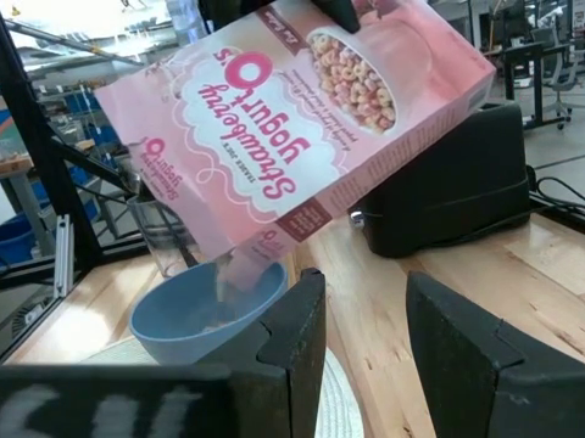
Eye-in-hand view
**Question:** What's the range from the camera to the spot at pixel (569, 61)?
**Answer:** Approx. 373.4 cm

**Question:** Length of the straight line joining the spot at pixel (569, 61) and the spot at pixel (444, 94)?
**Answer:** Approx. 456.5 cm

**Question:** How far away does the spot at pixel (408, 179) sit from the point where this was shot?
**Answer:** Approx. 46.5 cm

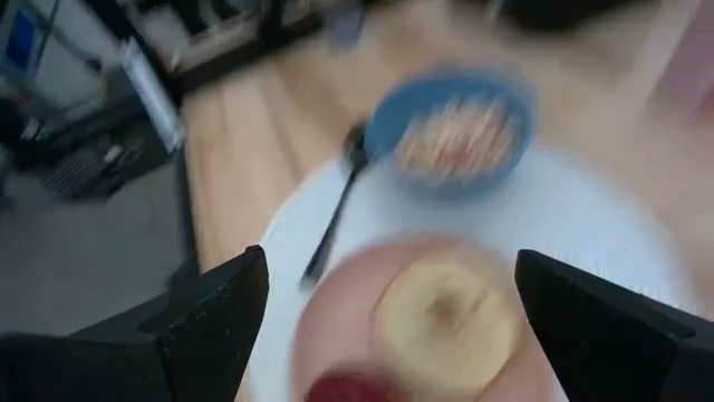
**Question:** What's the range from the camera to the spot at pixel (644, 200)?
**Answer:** Approx. 33.0 cm

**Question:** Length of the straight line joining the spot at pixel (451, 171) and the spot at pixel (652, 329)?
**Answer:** Approx. 27.8 cm

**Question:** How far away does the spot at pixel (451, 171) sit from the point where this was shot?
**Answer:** Approx. 33.5 cm

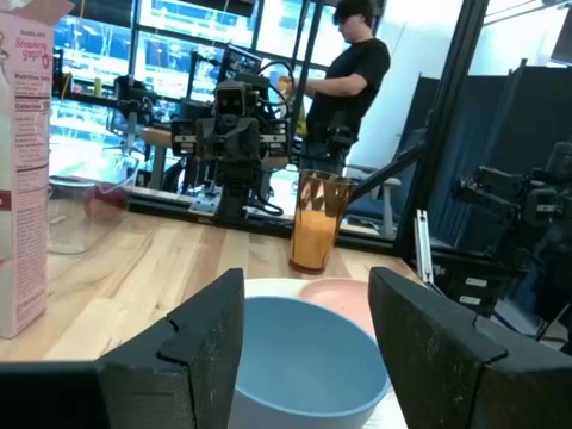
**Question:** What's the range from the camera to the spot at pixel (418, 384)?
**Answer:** Approx. 8.0 cm

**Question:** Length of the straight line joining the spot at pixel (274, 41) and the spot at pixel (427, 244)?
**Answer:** Approx. 353.3 cm

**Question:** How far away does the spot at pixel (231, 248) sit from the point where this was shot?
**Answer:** Approx. 68.7 cm

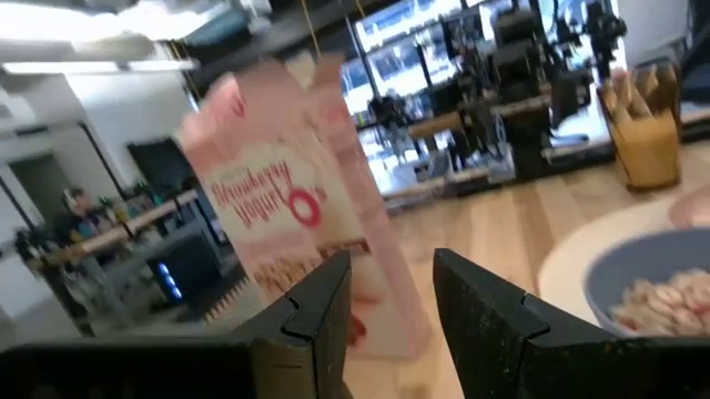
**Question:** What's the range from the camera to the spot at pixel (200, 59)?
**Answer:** Approx. 544.7 cm

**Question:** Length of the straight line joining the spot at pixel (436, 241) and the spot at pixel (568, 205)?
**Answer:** Approx. 21.6 cm

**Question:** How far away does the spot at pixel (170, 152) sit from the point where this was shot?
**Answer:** Approx. 453.3 cm

